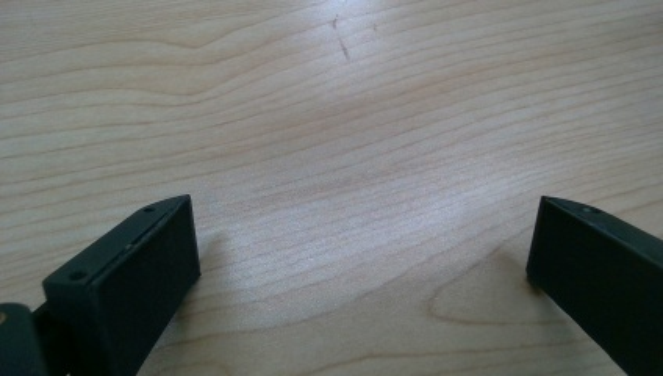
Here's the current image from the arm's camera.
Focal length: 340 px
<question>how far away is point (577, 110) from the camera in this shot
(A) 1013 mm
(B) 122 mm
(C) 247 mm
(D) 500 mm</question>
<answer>(B) 122 mm</answer>
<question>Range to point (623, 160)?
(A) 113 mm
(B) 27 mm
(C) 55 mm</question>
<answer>(A) 113 mm</answer>
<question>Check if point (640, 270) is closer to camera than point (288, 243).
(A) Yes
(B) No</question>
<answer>(A) Yes</answer>
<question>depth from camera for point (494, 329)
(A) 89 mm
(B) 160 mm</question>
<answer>(A) 89 mm</answer>
